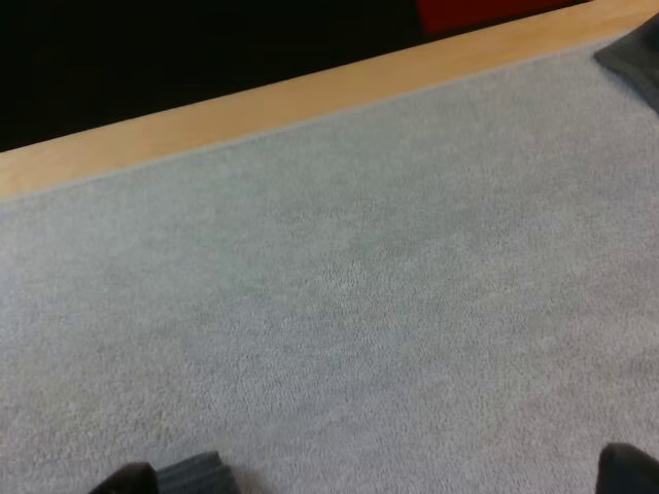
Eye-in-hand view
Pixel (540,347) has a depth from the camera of 0.425 meters.
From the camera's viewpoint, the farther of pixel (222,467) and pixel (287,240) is pixel (287,240).
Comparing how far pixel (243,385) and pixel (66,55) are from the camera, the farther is pixel (66,55).
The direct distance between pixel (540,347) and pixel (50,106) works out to 0.402 meters.
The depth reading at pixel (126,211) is 0.450 meters.
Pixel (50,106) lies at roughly 0.484 meters from the camera.
